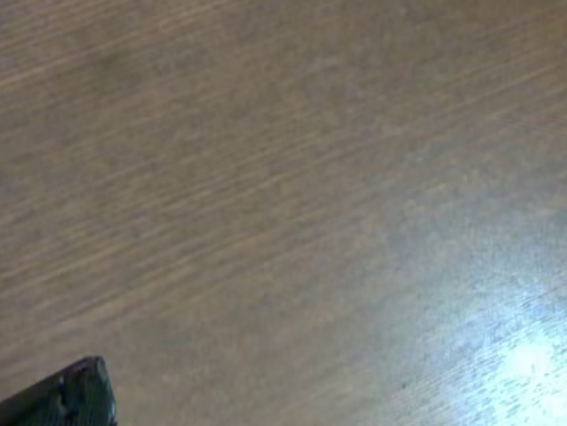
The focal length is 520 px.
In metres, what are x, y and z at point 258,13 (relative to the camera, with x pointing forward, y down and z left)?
(0.213, -0.082, 0.010)

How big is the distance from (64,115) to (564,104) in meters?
0.218

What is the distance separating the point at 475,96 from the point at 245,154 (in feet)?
0.348

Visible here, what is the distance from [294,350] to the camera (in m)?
0.233

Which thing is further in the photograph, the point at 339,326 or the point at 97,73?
the point at 339,326

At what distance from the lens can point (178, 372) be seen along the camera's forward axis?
23.1 cm

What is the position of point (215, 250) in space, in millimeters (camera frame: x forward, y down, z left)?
(225, 16, 27)

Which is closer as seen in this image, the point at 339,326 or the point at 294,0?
the point at 294,0

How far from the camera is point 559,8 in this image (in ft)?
0.719

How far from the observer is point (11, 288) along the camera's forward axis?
0.730ft

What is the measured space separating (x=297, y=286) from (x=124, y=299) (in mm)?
72

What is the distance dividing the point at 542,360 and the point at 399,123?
0.139 meters

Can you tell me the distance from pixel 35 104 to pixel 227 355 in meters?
0.127

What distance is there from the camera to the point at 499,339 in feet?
0.786

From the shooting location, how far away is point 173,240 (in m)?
0.224

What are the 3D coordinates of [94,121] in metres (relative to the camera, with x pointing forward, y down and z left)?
(0.215, -0.036, 0.073)

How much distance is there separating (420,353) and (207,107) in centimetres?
14.6

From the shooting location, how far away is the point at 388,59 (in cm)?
21.8

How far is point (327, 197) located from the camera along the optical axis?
225 mm

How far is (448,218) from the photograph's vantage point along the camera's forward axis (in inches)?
9.03
